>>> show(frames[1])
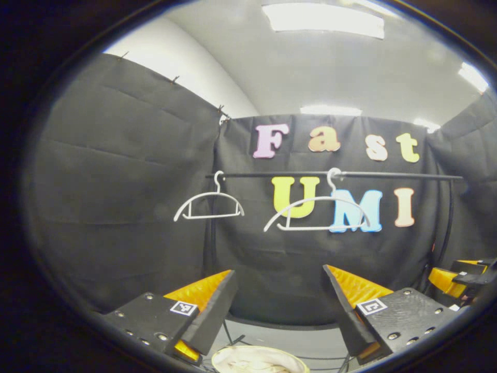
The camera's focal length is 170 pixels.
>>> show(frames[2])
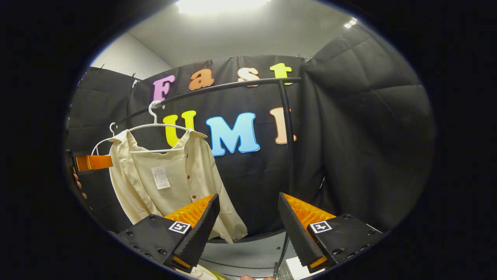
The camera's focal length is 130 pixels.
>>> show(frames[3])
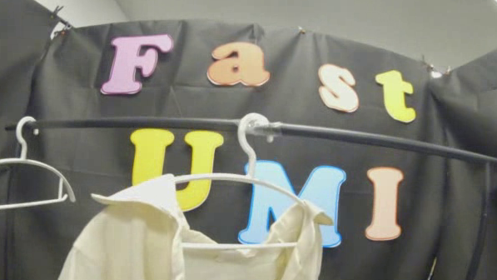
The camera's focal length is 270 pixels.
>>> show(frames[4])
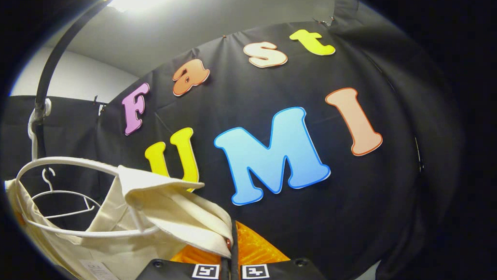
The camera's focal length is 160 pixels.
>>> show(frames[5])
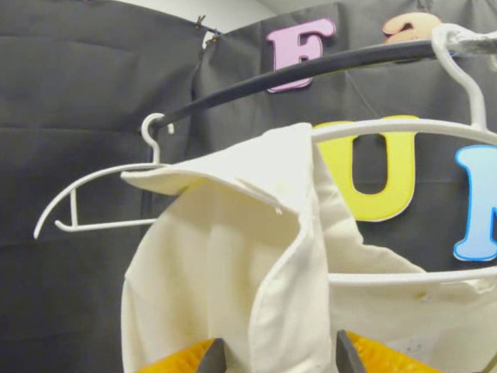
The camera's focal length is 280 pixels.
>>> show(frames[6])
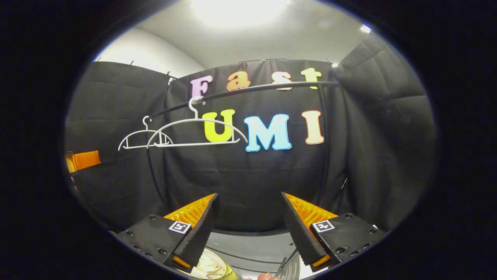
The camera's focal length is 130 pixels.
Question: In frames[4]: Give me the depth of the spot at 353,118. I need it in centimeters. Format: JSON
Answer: {"estimate_cm": 50}

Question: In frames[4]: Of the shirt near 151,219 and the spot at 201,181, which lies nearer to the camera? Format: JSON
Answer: {"estimate": "shirt near 151,219"}

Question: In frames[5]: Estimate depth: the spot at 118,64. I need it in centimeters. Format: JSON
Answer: {"estimate_cm": 93}

